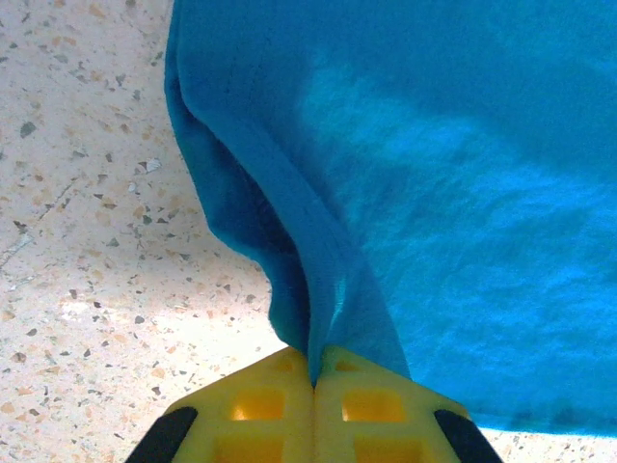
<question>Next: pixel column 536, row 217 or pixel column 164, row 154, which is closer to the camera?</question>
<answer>Pixel column 164, row 154</answer>
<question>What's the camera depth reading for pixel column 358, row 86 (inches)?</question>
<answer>4.3 inches</answer>
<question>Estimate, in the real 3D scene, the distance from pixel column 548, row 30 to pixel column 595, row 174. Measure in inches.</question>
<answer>2.0 inches</answer>
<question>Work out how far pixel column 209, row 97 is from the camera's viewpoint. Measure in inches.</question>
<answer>3.9 inches</answer>
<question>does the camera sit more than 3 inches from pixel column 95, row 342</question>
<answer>Yes</answer>
